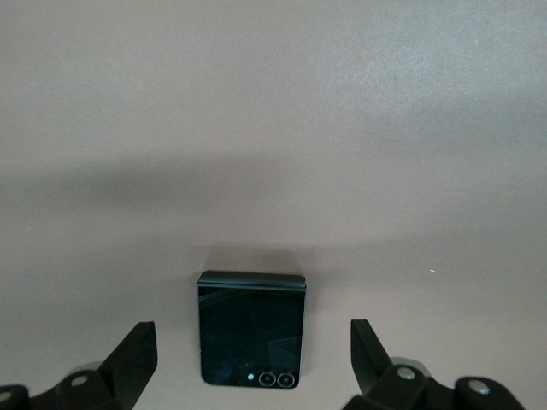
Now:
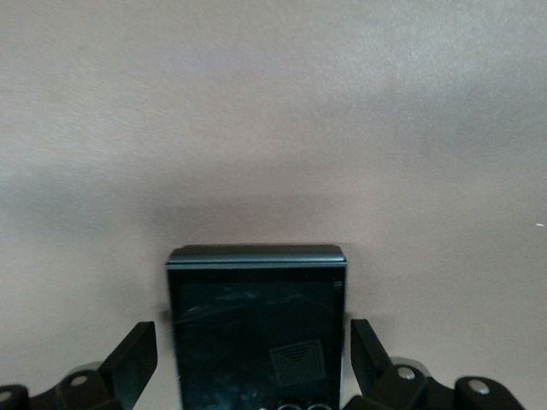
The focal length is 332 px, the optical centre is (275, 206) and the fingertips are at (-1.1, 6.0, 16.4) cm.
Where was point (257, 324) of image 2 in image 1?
[251, 321]
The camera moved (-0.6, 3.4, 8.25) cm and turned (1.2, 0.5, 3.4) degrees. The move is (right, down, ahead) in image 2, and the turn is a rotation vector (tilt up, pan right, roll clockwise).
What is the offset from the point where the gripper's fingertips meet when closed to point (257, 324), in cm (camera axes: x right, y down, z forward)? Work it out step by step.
In image 1: (251, 321)
Lens distortion: small
Without the rotation = (251, 321) rotated by (-1.2, -0.5, -3.4) degrees = (255, 330)
Shift in y = 330 - 324 = 6 px, too small to triangulate
Estimated depth ≈ 13.3 cm
Right of the camera = (x - centre x) · depth / focal length = (257 - 275) · 13.3 / 332 = -0.7 cm
Down from the camera = (y - centre y) · depth / focal length = (324 - 206) · 13.3 / 332 = 4.7 cm
From the fingertips = (right, down, depth) - fingertips = (-0.7, 4.7, 13.3) - (-1.1, 6.0, 16.4) = (0.4, -1.3, -3.1) cm
Is that point where the fingertips would close? maybe
